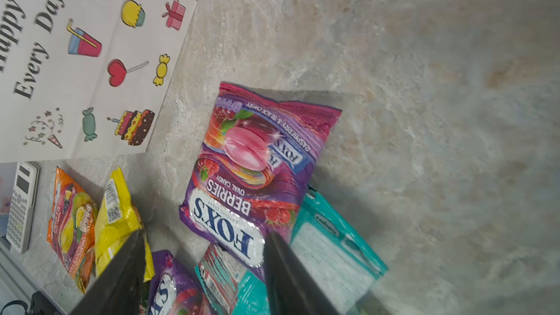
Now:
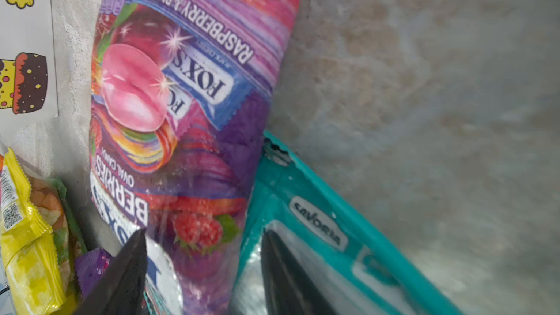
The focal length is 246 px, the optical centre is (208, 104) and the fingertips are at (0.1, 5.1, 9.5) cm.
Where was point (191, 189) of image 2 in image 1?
[279, 197]
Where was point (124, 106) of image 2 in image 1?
[242, 157]
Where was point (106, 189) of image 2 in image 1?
[217, 198]
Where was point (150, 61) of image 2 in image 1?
[261, 140]
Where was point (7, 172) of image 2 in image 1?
[113, 183]
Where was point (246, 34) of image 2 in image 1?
[309, 141]
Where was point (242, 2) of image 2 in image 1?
[308, 129]
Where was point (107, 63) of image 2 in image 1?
[231, 135]
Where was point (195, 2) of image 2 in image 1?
[288, 123]
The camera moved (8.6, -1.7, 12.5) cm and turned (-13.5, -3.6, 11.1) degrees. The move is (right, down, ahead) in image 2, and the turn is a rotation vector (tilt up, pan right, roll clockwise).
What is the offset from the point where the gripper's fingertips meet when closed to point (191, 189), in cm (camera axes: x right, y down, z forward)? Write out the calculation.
In image 1: (279, 197)
Lens distortion: small
Without the rotation = (279, 197) rotated by (13.5, 3.6, -11.1) degrees = (303, 121)
Parallax in x = 303 - 191 = 112 px
Pixels from centre = 303 - 208 = 95 px
Depth = (focal length * move right - pixels from centre * move ahead) / parallax = (246 * 8.6 - 95 * 12.5) / 112 = (2115.6 - 1187.5) / 112 = 928.1 / 112 = 8.3 cm
Right of the camera ~ -0.6 cm
Down from the camera ~ 2.7 cm
Offset = (right, down, depth) - fingertips = (-0.6, 2.7, 8.3) - (0.1, 5.1, 9.5) = (-0.7, -2.4, -1.2) cm
Is that point where the fingertips would close? no
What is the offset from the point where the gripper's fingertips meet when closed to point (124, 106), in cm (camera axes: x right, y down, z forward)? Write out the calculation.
In image 1: (242, 157)
Lens distortion: small
Without the rotation = (242, 157) rotated by (13.5, 3.6, -11.1) degrees = (261, 90)
Parallax in x = 261 - 124 = 137 px
Pixels from centre = 261 - 208 = 53 px
Depth = (focal length * move right - pixels from centre * move ahead) / parallax = (246 * 8.6 - 53 * 12.5) / 137 = (2115.6 - 662.5) / 137 = 1453.1 / 137 = 10.6 cm
Right of the camera = (x - centre x) * depth / focal length = (124 - 208) * 10.6 / 246 = -3.6 cm
Down from the camera = (y - centre y) * depth / focal length = (106 - 104) * 10.6 / 246 = 0.1 cm
Offset = (right, down, depth) - fingertips = (-3.6, 0.1, 10.6) - (0.1, 5.1, 9.5) = (-3.7, -5.0, 1.1) cm
Is that point where the fingertips would close? no
